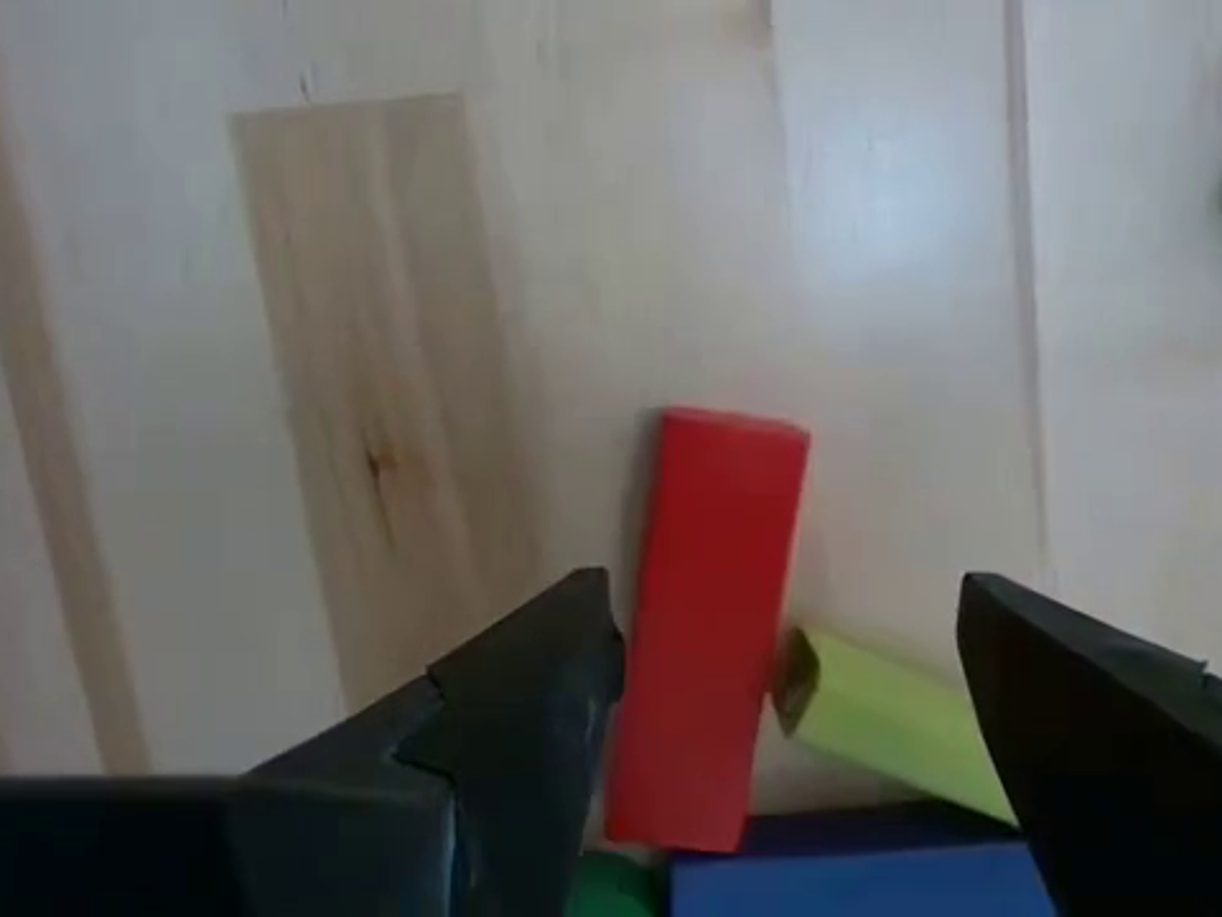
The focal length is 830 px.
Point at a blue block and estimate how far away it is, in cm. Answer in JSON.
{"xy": [859, 877], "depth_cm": 14.7}
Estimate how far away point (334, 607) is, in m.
0.145
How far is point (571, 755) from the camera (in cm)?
8.5
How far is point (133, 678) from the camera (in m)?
0.144
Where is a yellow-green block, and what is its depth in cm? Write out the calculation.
Pixel: (897, 727)
Edges: (887, 772), (925, 675)
Size in the image = sqrt((925 - 887)^2 + (772 - 675)^2) = 104 px
Actual size ≈ 1.7 cm
Distance = focal length * actual size / size in the image = 830 * 1.7 / 104 = 13.6 cm
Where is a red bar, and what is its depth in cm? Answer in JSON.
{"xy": [706, 625], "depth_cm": 13.7}
